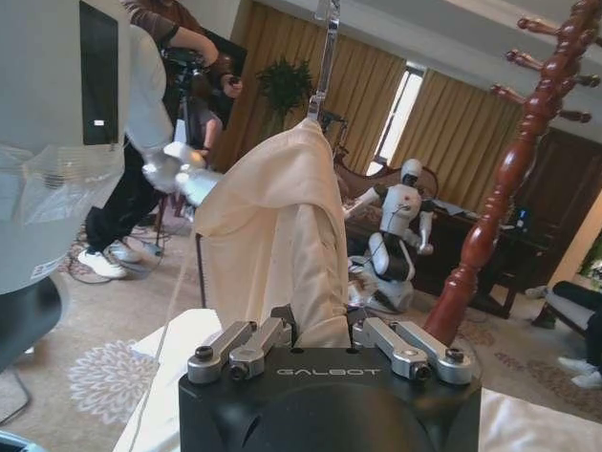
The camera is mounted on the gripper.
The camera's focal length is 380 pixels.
<question>At what distance from the camera does the coat stand at (503,189) appear? Tell me briefly.</question>
<answer>1.03 meters from the camera.</answer>
<question>Please determine how far apart point (354,98) and the coat stand at (503,189) are. Tell me briefly.</question>
<answer>That's roughly 4.40 meters.</answer>
<question>is point (457,154) nearer to camera compared to point (547,160)
Reply YES or NO.</question>
<answer>NO.</answer>
<question>point (119,365) further from lens than point (354,98)
Reply YES or NO.</question>
<answer>NO.</answer>
<question>what is distance of point (145,376) to the camera
Tell me briefly.</question>
<answer>Depth: 1.42 meters.</answer>
